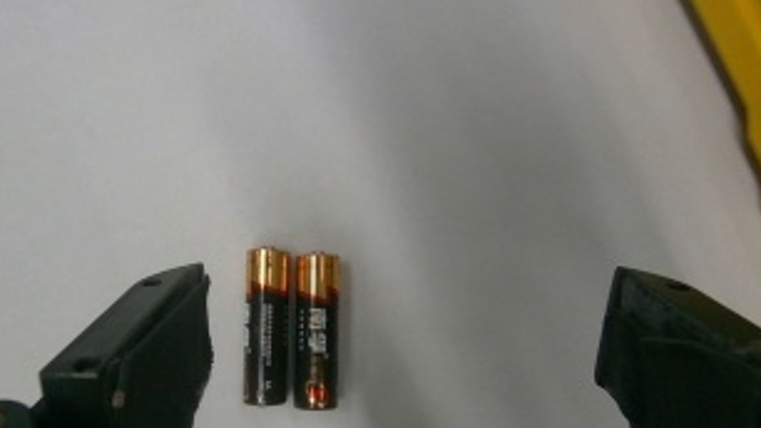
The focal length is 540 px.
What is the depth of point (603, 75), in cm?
19.7
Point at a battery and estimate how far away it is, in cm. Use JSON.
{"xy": [317, 379], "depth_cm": 16.9}
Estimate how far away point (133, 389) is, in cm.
7.0
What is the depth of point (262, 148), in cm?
18.7
